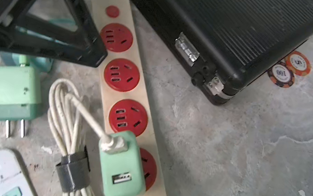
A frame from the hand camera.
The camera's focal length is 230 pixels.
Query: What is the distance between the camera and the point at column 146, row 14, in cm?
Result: Roughly 30.3 cm.
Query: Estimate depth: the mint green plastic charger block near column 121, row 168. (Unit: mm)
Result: Roughly 152 mm.
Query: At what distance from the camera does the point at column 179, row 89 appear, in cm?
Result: Roughly 28.8 cm.
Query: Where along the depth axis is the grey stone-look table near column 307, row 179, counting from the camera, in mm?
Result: Roughly 284 mm.
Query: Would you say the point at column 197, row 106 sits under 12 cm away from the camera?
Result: Nope.
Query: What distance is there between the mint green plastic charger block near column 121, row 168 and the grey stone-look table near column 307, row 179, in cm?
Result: Roughly 24.1 cm.
